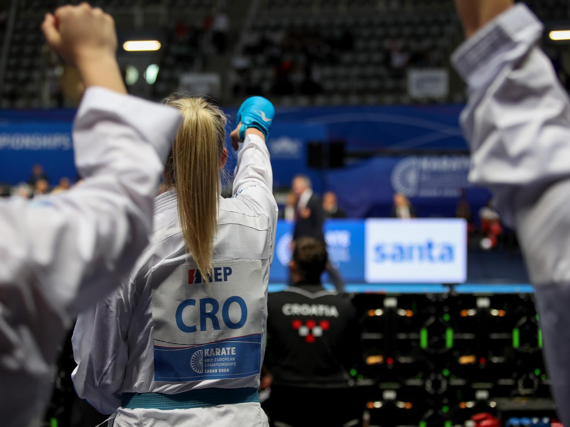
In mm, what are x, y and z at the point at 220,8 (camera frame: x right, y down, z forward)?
(-2339, -7404, 22415)

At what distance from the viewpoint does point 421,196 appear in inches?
647

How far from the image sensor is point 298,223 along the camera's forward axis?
32.2ft

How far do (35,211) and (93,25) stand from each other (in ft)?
1.23

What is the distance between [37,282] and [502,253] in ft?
50.7

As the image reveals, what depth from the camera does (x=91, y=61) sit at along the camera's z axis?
1069 mm

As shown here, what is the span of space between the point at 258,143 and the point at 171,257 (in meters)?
0.56

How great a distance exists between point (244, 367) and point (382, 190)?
1483 cm

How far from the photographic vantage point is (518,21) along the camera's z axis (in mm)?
957

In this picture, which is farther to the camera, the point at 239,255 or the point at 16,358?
the point at 239,255

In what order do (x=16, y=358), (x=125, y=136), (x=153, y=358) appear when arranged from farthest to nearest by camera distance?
(x=153, y=358) > (x=125, y=136) > (x=16, y=358)

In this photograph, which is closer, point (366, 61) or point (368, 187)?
point (368, 187)

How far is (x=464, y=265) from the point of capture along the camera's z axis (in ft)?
35.5

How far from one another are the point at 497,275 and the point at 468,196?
3.16 meters

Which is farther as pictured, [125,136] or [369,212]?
[369,212]

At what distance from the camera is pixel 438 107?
16.2m

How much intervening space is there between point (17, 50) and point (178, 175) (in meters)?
22.0

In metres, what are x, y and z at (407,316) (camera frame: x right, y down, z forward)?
(0.95, 0.80, 4.85)

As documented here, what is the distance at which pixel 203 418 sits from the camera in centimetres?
174

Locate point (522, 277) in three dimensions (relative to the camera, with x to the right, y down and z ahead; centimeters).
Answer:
(510, 139, 1349)

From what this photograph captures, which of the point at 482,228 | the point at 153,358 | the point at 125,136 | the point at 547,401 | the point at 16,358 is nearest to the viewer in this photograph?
the point at 16,358

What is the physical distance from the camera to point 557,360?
92cm

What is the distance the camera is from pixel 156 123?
103 cm
